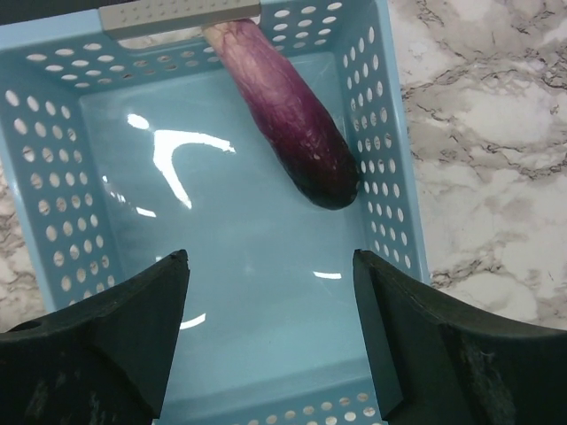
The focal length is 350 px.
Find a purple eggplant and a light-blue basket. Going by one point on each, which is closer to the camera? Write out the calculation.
Purple eggplant: pixel (290, 115), depth ≈ 20.4 cm
Light-blue basket: pixel (138, 159), depth ≈ 25.7 cm
Compare the depths: 20.4 < 25.7
Closer to the camera: purple eggplant
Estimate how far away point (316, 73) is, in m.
0.26
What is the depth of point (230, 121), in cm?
25.9
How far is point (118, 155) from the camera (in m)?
0.26
